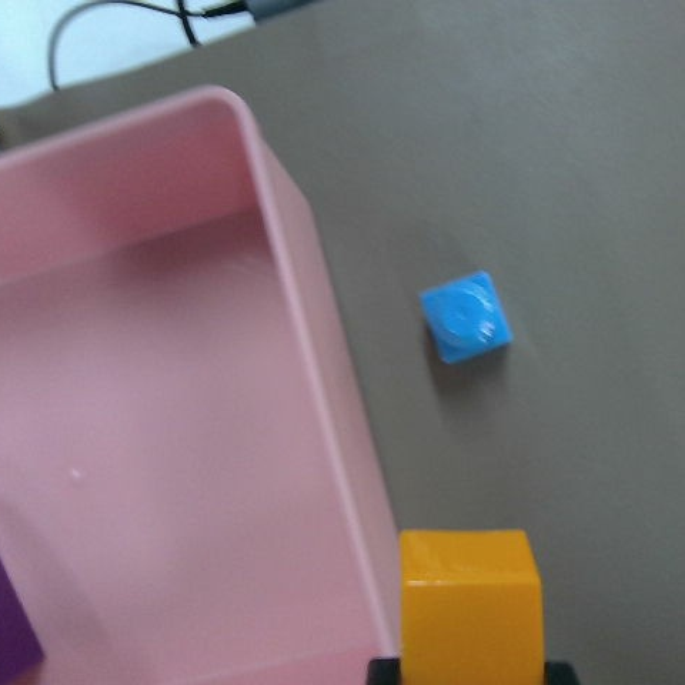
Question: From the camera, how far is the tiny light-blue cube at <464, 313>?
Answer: 0.312 metres

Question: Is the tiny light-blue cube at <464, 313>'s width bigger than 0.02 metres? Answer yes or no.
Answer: yes

